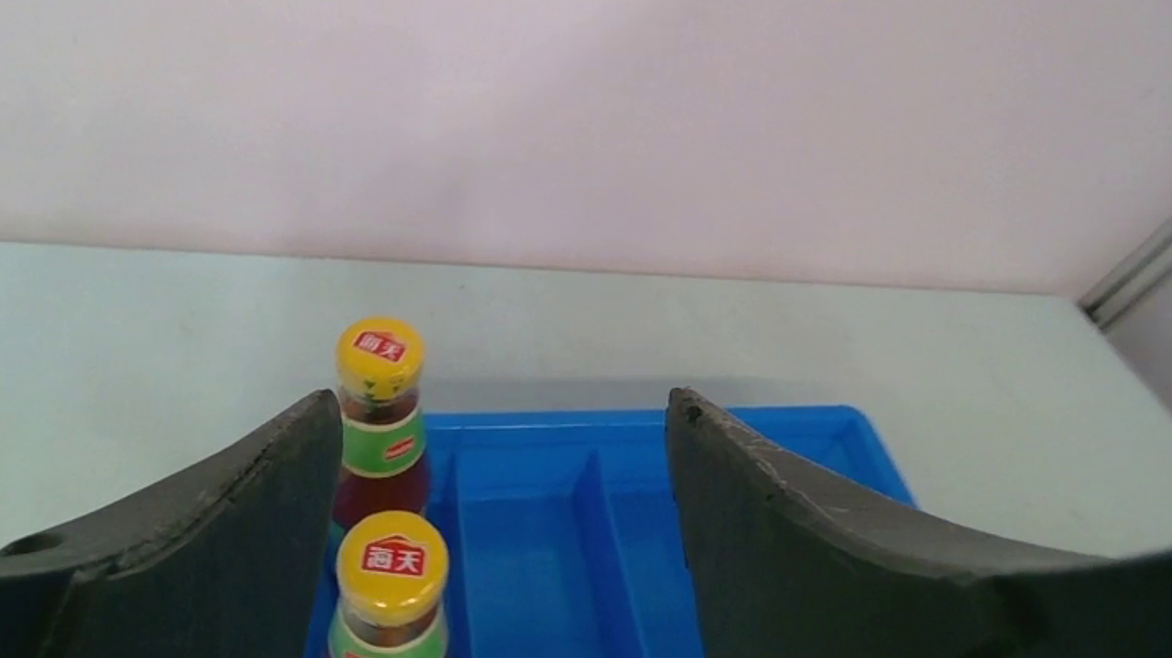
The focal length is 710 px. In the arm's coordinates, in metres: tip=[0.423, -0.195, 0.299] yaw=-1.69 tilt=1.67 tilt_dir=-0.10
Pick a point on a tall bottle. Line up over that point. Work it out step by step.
Tall bottle: pixel (387, 635)
Where the gripper would land: (438, 639)
Error right in the image ≈ -0.018 m
Error up in the image ≈ -0.005 m
Image right, in the arm's axes = (cos(yaw), sin(yaw)) = (cos(-1.69), sin(-1.69)) = (-0.119, -0.993)
Image up, in the arm's axes = (-sin(yaw), cos(yaw)) = (0.993, -0.119)
Move = error right × image right + error up × image up = -0.018 × (-0.119, -0.993) + (-0.005) × (0.993, -0.119) = (-0.003, 0.018) m
Target = tip + move = (0.423, -0.195) + (-0.003, 0.018) = (0.420, -0.177) m
Length of the move = √((-0.003)² + 0.018²) = 0.018 m
Lined up before the move (within 0.02 m)? 0.018 < 0.02, so yes
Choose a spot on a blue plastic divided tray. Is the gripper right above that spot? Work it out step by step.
Blue plastic divided tray: pixel (572, 617)
Where the gripper would land: (438, 639)
Error right in the image ≈ 0.089 m
Error up in the image ≈ 0.074 m
Image right, in the arm's axes = (cos(yaw), sin(yaw)) = (cos(-1.69), sin(-1.69)) = (-0.119, -0.993)
Image up, in the arm's axes = (-sin(yaw), cos(yaw)) = (0.993, -0.119)
Move = error right × image right + error up × image up = 0.089 × (-0.119, -0.993) + 0.074 × (0.993, -0.119) = (0.063, -0.097) m
Target = tip + move = (0.423, -0.195) + (0.063, -0.097) = (0.486, -0.292) m
Length of the move = √(0.063² + (-0.097)²) = 0.116 m
Lined up (within 0.02 m)? 0.116 ≥ 0.02, so no
